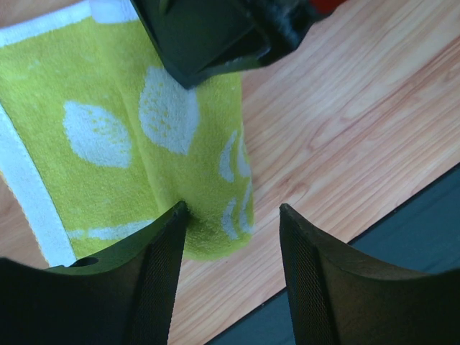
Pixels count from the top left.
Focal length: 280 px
Is the towel at (108, 136) found on the right side of the jaws from the camera's view? Write 1 for yes and 0 for no.

0

find the forward offset of the towel at (108, 136) from the fingertips along the approach axis

approx. 2.5 cm

